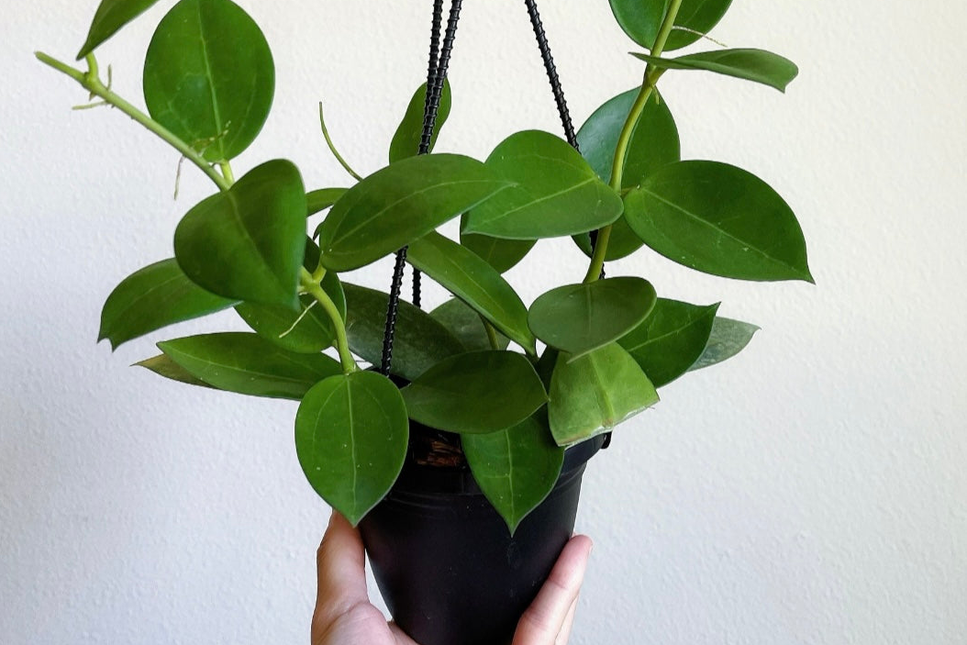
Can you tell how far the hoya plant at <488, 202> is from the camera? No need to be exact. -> About 71 centimeters.
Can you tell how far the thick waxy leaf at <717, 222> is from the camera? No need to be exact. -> About 73 centimeters.
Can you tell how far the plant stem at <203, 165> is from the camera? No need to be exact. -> About 68 centimeters.
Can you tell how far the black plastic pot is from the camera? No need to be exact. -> About 79 centimeters.
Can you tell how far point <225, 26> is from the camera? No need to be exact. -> About 70 centimeters.
